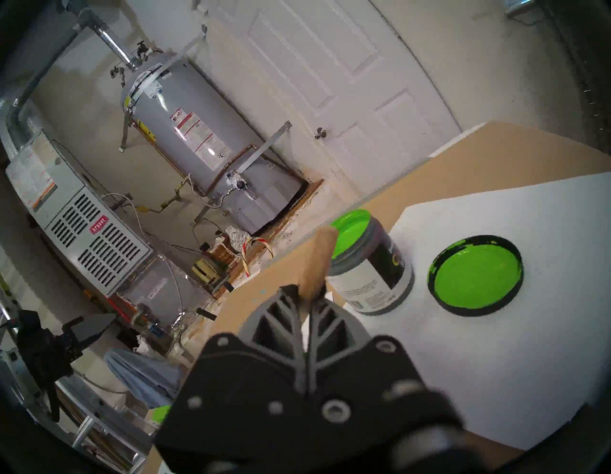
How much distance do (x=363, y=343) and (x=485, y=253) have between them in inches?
6.24

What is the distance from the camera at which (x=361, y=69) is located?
1017 millimetres

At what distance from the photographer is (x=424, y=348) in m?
0.154

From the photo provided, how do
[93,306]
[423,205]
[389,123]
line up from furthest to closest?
[93,306], [389,123], [423,205]

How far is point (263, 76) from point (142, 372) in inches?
69.42

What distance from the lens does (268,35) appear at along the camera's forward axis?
1156 mm

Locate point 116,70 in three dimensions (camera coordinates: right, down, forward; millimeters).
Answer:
(-1604, -1382, 1596)

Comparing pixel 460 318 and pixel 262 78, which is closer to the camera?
pixel 460 318

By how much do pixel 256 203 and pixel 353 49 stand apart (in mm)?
1058

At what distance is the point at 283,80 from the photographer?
4.453ft

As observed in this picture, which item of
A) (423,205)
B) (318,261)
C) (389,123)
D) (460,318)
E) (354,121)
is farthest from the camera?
(354,121)

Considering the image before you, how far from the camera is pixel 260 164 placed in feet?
5.419

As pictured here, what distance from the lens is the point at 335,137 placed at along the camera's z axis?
4.761 ft

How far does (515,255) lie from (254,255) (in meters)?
1.432

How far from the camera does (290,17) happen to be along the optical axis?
99.9 centimetres

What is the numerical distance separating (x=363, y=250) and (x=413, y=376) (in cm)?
12.4

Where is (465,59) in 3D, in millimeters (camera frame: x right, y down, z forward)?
(584, -617, 684)

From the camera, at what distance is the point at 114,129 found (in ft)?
5.697

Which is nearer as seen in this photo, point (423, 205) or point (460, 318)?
point (460, 318)

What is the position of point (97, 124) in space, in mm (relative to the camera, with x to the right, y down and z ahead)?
(-1782, -930, 1673)

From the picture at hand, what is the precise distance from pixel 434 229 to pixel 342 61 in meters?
1.147

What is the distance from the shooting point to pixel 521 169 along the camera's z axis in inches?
8.06
